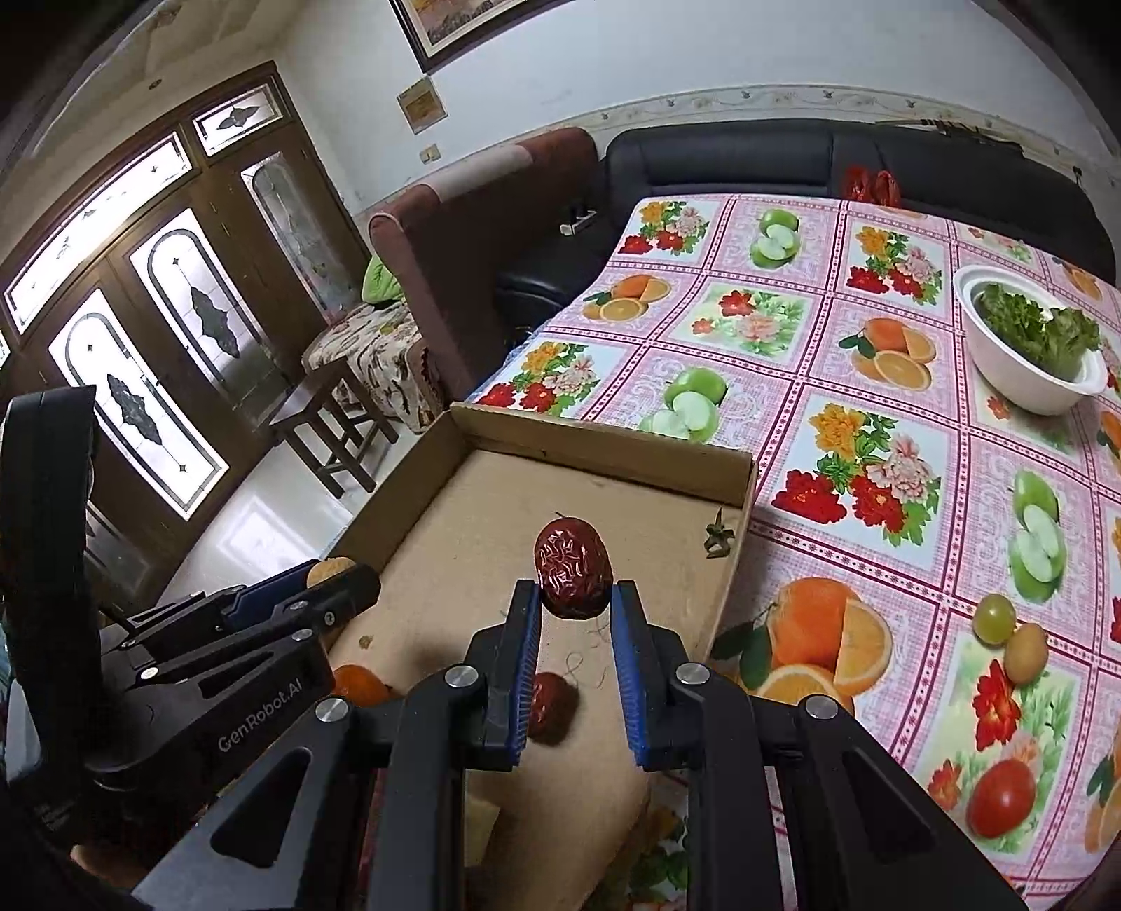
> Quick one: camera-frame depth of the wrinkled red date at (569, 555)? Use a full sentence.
From the lens, the wrinkled red date at (569, 555) is about 0.123 m away.
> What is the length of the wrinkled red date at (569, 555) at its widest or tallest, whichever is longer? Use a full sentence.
In real life, the wrinkled red date at (569, 555) is about 0.031 m long.
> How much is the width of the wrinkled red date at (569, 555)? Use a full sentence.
Measured across, the wrinkled red date at (569, 555) comes to 0.021 m.
